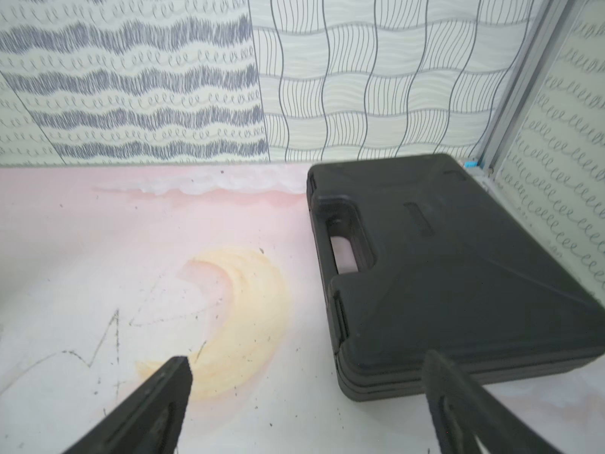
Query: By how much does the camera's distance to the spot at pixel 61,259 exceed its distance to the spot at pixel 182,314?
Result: By about 57 millimetres.
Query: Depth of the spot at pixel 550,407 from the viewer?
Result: Roughly 190 millimetres from the viewpoint.
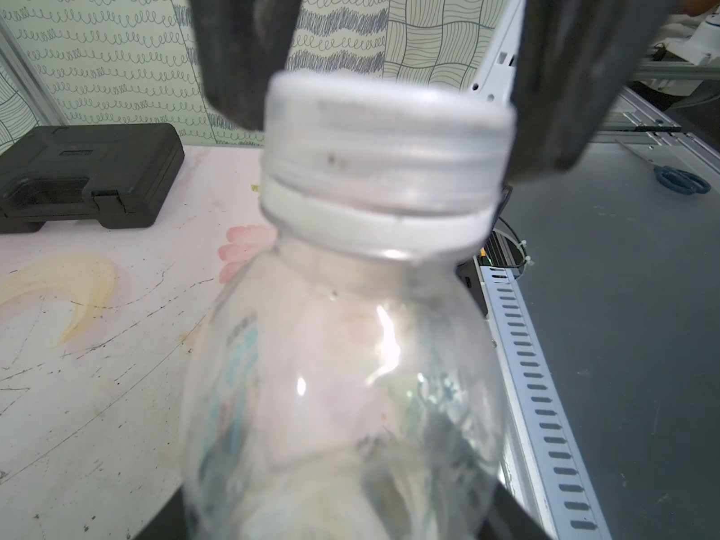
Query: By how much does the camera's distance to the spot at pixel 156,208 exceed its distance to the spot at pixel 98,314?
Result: By about 95 millimetres.
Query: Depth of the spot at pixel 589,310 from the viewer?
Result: Roughly 379 millimetres from the viewpoint.
